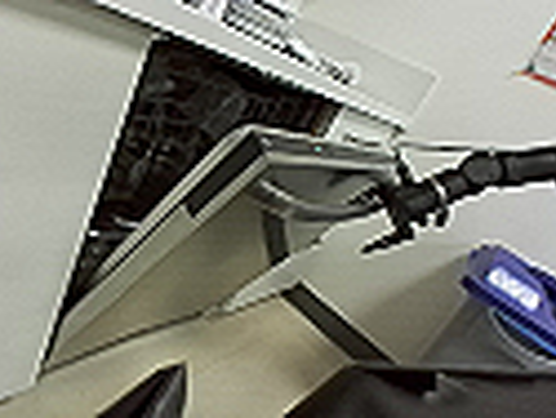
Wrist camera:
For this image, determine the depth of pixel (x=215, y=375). 1.19 metres
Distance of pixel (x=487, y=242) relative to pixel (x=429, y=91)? 0.52 metres
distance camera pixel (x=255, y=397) 1.19 metres
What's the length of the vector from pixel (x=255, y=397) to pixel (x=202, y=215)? 0.86 metres
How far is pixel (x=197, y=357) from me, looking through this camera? 1.22 metres
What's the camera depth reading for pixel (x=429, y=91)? 1.38 metres
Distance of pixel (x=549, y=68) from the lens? 1.27 metres
